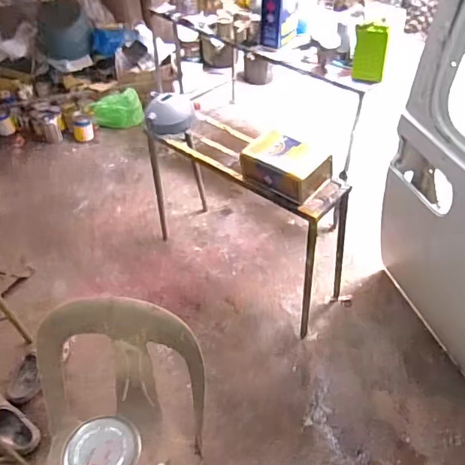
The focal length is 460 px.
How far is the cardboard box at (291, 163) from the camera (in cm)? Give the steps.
Edges: (246, 146), (323, 184)
True size ≈ 27.3 cm
Size in pixels = √((323 − 246)² + (184 − 146)²) = 86 px
Depth = focal length × true size / size in pixels = 460 × 27.3 / 86 = 146.0 cm
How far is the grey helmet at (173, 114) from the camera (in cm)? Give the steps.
Edges: (144, 114), (195, 114)
True size ≈ 18.8 cm
Size in pixels = 195 − 144 = 51 px
Depth = focal length × true size / size in pixels = 460 × 18.8 / 51 = 169.6 cm
